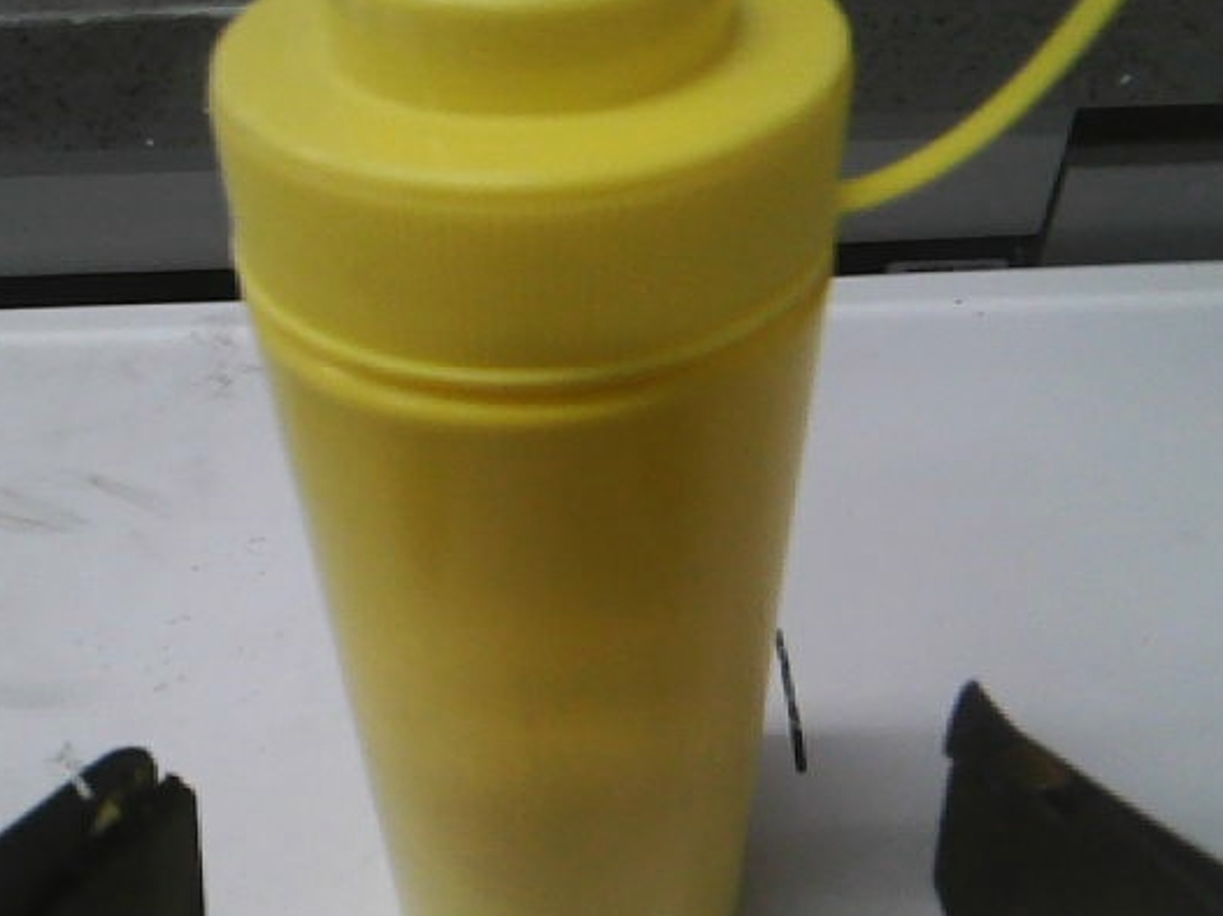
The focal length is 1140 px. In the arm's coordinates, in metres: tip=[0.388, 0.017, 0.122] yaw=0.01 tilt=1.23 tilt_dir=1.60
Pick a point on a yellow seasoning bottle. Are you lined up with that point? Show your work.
Yellow seasoning bottle: at (535, 203)
Spot straight below the gripper: below the image
Gap right in the image ≈ 0.002 m
Gap up in the image ≈ 0.016 m
Image right, in the arm's axes = (cos(yaw), sin(yaw)) = (cos(0.01), sin(0.01)) = (1.000, 0.010)
Image up, in the arm's axes = (-sin(yaw), cos(yaw)) = (-0.010, 1.000)
Move = gap right * image right + gap up * image up = 0.002 * (1.000, 0.010) + 0.016 * (-0.010, 1.000) = (0.002, 0.016) m
Target = tip + move = (0.388, 0.017) + (0.002, 0.016) = (0.390, 0.033) m
Distance to move = sqrt(0.002^2 + 0.016^2) = 0.016 m
Lined up (within 0.02 m)? 0.016 < 0.02, so yes
